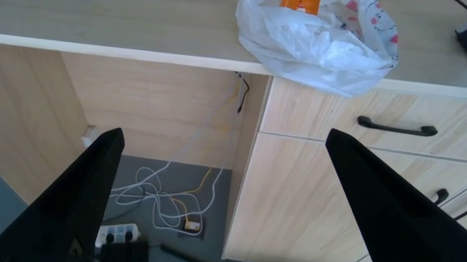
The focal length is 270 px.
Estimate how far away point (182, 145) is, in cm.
126.8
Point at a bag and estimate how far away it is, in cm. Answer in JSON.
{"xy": [317, 33], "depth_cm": 32.1}
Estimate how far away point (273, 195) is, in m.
0.67
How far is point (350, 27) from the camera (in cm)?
45.6
